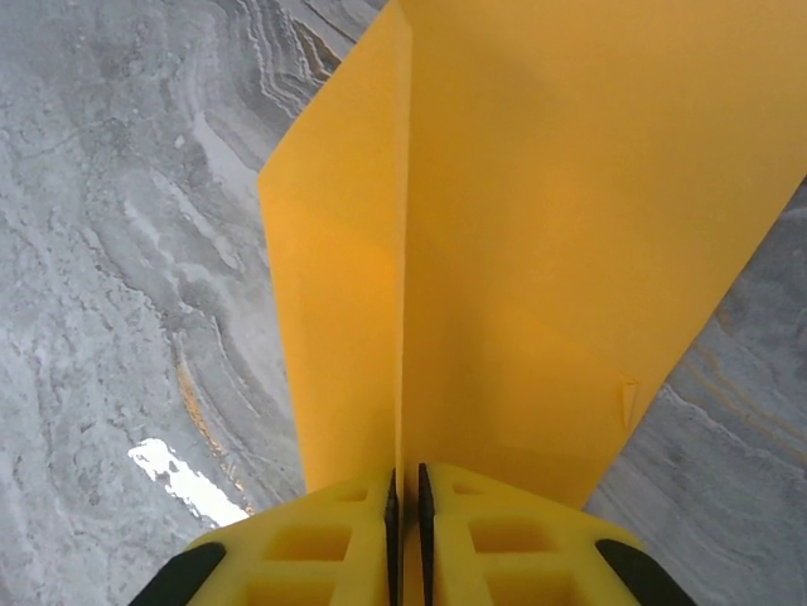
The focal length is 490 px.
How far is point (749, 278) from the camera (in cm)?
9.5
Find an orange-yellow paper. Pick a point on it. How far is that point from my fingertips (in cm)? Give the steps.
Where the fingertips would meet: at (410, 490), depth: about 9.3 cm
Orange-yellow paper: at (520, 198), depth: about 10.0 cm
Forward = object depth - fingertip depth = 10.0 - 9.3 = 0.7 cm
Right of the fingertips: about 2.2 cm
Down from the fingertips: about -5.7 cm
Total distance = sqrt(forward^2 + right^2 + down^2) = sqrt(0.7^2 + 2.2^2 + (-5.7)^2) = 6.1 cm
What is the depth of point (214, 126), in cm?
11.5
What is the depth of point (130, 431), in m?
0.107
